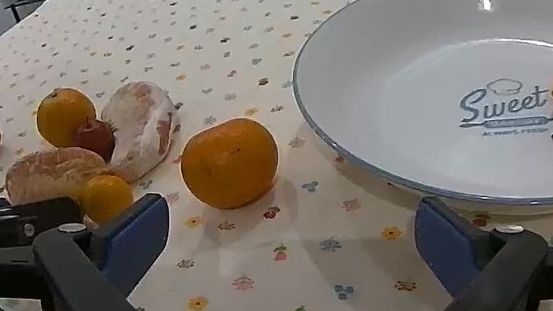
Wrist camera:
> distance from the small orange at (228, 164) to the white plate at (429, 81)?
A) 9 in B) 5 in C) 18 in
B
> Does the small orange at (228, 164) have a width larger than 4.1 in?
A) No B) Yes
A
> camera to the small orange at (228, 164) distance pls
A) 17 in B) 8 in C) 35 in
B
